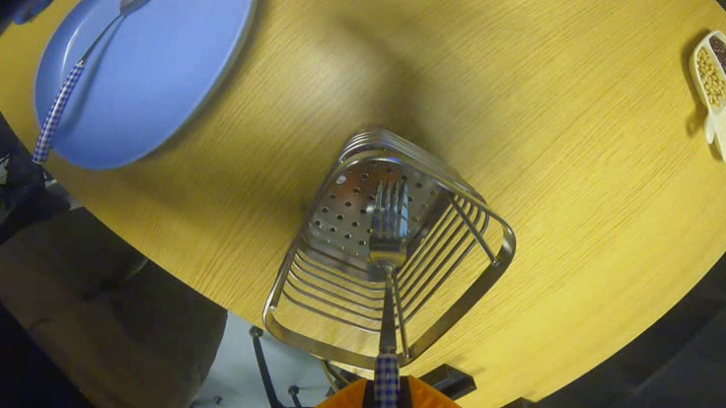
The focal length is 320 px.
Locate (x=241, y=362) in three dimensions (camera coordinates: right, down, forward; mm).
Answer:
(-517, 708, 1100)

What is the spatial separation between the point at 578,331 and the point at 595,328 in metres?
0.025

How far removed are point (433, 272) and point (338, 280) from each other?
2.83 inches

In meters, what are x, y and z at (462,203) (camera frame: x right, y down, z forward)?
(0.064, -0.002, 0.203)

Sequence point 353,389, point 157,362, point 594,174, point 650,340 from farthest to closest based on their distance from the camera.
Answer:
point 650,340, point 157,362, point 594,174, point 353,389

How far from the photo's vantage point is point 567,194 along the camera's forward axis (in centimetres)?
20.4

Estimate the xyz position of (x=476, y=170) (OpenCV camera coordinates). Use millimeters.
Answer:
(73, -27, 202)

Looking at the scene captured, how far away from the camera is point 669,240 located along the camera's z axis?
0.211 m

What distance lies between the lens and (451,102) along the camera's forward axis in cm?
18.5

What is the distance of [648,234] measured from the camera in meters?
0.210

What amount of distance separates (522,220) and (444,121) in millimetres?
99

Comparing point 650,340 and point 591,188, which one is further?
point 650,340

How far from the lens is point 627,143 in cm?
18.1

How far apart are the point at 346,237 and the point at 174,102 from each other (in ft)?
0.524

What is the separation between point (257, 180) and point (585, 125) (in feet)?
0.749

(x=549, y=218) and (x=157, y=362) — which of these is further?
(x=157, y=362)

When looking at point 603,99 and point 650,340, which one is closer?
point 603,99

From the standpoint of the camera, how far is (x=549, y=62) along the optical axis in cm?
16.6

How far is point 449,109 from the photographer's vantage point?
0.613 ft

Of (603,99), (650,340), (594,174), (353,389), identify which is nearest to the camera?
(353,389)

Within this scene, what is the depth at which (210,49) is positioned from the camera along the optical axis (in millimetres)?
161

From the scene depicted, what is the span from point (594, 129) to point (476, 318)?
0.206 m

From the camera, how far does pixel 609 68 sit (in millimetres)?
160
